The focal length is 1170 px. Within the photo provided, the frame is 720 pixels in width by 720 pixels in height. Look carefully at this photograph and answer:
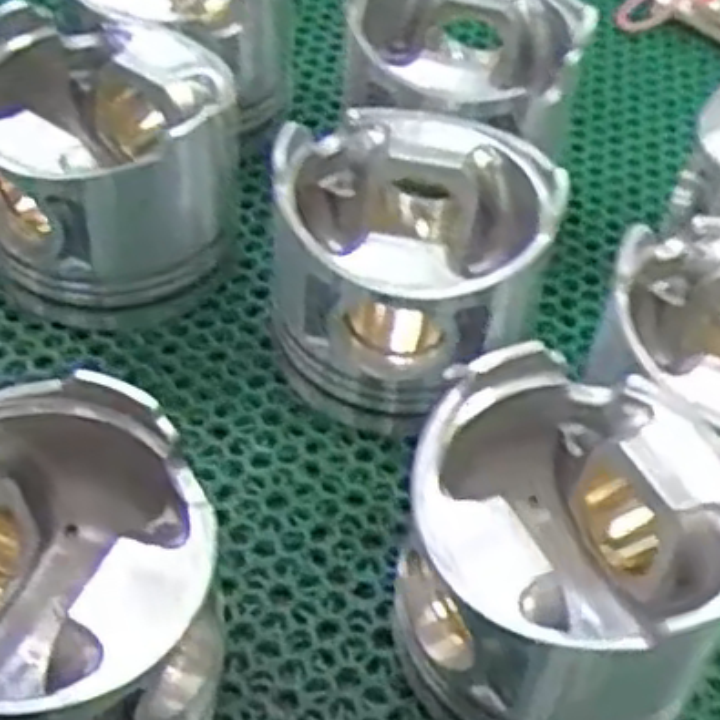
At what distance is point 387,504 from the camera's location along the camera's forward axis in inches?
18.31

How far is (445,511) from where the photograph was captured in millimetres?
371

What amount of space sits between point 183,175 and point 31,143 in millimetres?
59

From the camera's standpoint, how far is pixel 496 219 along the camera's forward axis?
48.8 cm

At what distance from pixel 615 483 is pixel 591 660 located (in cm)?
8.1

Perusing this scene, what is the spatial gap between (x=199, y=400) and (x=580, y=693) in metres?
0.21

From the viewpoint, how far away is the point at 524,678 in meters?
0.35

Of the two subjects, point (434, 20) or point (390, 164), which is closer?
point (390, 164)

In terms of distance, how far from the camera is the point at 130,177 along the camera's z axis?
0.45m

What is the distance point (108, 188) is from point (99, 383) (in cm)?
11.1

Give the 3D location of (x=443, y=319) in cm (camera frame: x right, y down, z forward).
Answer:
(3.2, -1.5, 44.6)

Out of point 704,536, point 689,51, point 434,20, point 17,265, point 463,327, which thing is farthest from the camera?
point 689,51

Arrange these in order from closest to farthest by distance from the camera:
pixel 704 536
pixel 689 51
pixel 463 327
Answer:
pixel 704 536
pixel 463 327
pixel 689 51

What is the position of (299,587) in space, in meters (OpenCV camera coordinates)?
(-0.023, 0.086, 0.439)

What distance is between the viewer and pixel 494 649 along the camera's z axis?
35.3 cm

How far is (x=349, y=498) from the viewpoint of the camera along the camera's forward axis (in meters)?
0.47

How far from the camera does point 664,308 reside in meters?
0.47

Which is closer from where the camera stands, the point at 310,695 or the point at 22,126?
the point at 310,695

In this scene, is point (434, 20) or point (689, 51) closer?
point (434, 20)

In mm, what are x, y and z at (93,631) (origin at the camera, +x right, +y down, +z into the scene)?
(-76, 77, 334)

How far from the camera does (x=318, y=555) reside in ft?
1.47

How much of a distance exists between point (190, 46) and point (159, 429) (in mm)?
199

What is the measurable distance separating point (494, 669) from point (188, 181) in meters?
0.23
